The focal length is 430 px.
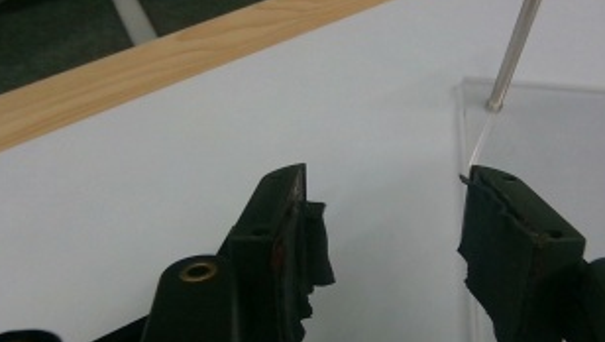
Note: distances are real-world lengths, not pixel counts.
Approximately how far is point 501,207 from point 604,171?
0.414ft

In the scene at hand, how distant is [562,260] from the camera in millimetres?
68

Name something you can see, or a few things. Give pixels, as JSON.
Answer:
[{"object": "rod", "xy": [519, 34]}]

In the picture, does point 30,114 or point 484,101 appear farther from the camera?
point 30,114

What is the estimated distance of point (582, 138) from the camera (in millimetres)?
181

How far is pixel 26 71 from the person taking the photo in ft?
4.269

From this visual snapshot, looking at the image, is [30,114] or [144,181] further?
[30,114]

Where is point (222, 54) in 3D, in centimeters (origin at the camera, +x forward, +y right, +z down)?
(26.7, -4.7, -7.0)

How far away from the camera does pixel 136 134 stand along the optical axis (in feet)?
0.681

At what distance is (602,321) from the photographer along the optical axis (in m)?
0.059

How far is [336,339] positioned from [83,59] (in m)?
1.380

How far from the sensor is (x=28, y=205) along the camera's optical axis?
0.188 metres

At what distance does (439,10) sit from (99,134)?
0.195m

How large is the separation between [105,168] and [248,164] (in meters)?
0.063

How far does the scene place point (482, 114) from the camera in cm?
19.5

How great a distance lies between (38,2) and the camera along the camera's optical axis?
4.963 feet

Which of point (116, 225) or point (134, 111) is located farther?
point (134, 111)

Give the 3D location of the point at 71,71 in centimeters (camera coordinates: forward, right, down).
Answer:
(26.8, -13.5, -5.8)
